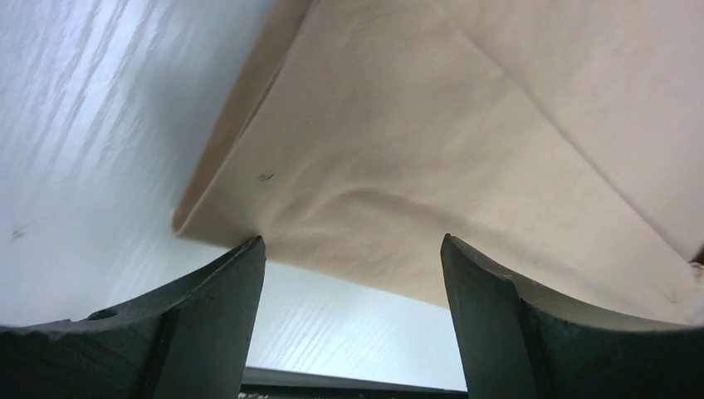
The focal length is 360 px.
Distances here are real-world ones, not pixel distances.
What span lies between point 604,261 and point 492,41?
0.214 m

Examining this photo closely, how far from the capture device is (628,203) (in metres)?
0.246

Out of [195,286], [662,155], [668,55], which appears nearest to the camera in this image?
[195,286]

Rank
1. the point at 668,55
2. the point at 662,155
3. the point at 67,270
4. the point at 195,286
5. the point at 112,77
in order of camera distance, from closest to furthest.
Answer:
the point at 195,286 < the point at 112,77 < the point at 67,270 < the point at 668,55 < the point at 662,155

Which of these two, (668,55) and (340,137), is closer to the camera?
(340,137)

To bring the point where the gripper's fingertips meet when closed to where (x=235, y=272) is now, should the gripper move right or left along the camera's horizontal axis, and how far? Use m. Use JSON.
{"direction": "left", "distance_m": 0.036}

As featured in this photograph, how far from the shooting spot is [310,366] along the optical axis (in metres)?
0.215

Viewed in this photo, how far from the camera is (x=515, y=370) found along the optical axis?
0.265 feet

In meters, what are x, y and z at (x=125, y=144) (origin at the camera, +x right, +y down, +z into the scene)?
(-0.081, -0.020, 0.124)

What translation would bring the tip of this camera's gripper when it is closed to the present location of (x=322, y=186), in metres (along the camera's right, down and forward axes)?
(-0.013, -0.025, 0.009)

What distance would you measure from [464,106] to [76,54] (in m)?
0.144

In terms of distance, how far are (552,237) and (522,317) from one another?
0.183 m

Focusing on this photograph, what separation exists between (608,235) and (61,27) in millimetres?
318

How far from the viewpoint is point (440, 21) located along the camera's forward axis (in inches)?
5.49

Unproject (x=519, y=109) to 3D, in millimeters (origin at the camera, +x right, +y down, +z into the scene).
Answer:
(78, -45, 174)

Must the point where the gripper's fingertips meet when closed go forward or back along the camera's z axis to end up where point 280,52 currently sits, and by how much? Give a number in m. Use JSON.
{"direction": "back", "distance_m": 0.023}

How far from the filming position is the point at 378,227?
181mm

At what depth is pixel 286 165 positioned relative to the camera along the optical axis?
0.483 feet

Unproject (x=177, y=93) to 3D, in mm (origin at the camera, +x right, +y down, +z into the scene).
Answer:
(-61, -37, 121)

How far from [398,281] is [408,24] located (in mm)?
132

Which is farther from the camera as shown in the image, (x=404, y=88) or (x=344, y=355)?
(x=344, y=355)

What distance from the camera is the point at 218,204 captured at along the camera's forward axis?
0.145 m

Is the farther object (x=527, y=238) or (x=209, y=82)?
(x=527, y=238)

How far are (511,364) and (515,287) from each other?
0.73 inches

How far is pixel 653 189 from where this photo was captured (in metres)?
0.250

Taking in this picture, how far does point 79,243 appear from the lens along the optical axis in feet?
0.440

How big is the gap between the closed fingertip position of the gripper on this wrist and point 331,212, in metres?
0.024
